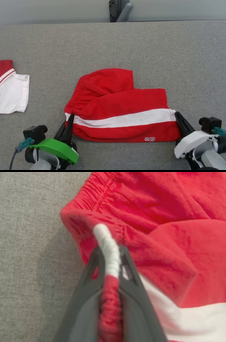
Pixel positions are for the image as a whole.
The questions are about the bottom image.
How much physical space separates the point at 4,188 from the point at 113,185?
7.9 cm

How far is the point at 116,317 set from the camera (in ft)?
0.252

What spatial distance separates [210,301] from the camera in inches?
6.59

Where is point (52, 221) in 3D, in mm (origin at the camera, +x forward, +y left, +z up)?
(156, 43, 25)

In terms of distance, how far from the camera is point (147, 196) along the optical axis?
16.9cm

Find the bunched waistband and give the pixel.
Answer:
(110,243)

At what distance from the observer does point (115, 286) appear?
0.079 metres

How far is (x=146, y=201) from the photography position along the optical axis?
6.59 inches

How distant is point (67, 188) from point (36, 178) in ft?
0.083

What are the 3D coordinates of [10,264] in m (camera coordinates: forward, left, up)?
(0.128, 0.059, -0.004)

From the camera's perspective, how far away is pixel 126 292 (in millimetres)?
78

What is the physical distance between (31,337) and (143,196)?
0.397ft

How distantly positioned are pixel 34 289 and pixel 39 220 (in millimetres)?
50

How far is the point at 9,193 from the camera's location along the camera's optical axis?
0.494 feet

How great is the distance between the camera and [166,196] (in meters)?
0.169

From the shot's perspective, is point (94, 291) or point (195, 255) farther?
point (195, 255)

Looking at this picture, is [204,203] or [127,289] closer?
[127,289]

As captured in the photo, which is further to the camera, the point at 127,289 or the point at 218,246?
the point at 218,246
